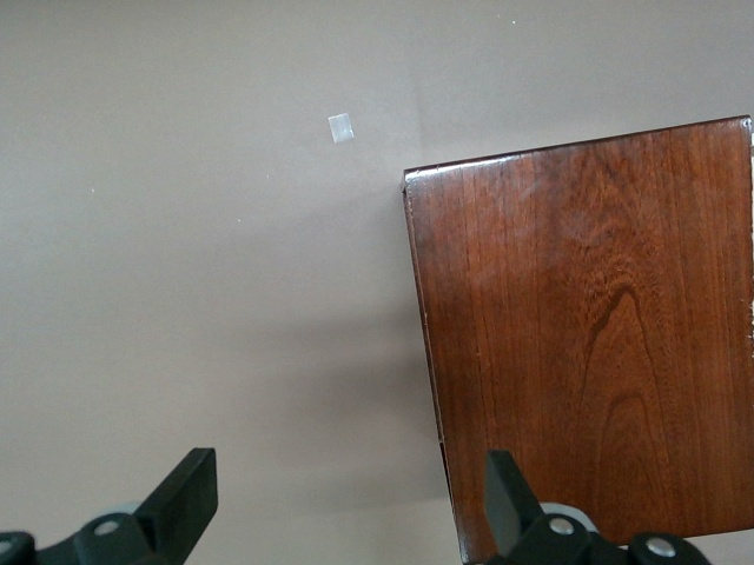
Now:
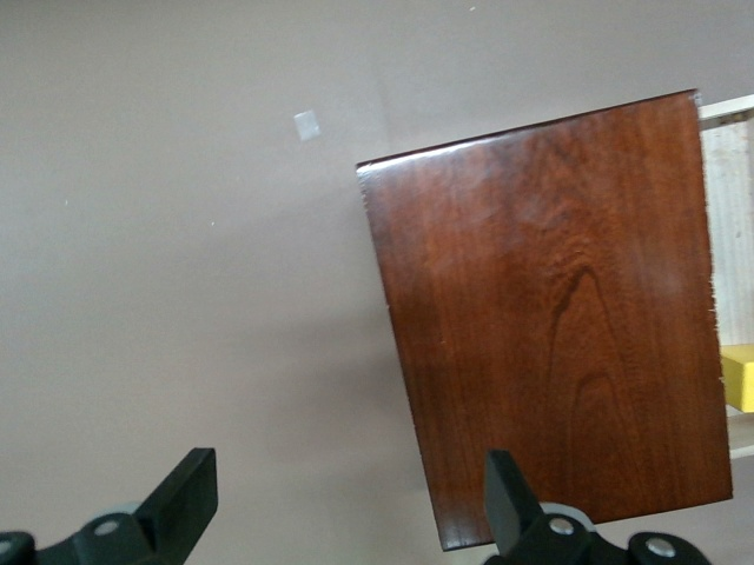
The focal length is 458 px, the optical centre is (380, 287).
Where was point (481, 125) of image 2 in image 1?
[514, 138]
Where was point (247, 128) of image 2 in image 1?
[281, 127]
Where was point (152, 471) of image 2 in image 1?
[160, 467]
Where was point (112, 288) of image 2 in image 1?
[132, 280]
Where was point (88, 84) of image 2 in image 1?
[124, 73]
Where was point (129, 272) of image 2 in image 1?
[150, 264]
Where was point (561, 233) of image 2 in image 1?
[604, 251]
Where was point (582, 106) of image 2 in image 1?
[616, 125]
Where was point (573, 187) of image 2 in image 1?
[619, 206]
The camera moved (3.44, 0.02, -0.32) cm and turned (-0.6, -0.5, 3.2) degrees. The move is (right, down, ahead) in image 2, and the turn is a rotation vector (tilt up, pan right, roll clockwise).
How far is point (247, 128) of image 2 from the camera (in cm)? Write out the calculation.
Match in image 1: (281, 127)
Lens distortion: small
Without the rotation = (281, 127) rotated by (0.6, 0.5, -3.2) degrees = (276, 128)
Shift in x = 276 − 247 = 29 px
Pixels from centre = 276 − 380 = -104 px
Depth = (focal length × move right − pixels from centre × move ahead) / shift = (458 × 3.44 − (-104) × (-0.32)) / 29 = (1575.52 − 33.28) / 29 = 1542.24 / 29 = 53.2 cm
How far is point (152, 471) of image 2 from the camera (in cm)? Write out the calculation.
Match in image 1: (160, 467)
Lens distortion: small
Without the rotation = (160, 467) rotated by (0.6, 0.5, -3.2) degrees = (176, 473)
Shift in x = 176 − 152 = 24 px
Pixels from centre = 176 − 380 = -204 px
Depth = (focal length × move right − pixels from centre × move ahead) / shift = (458 × 3.44 − (-204) × (-0.32)) / 24 = (1575.52 − 65.28) / 24 = 1510.24 / 24 = 62.9 cm
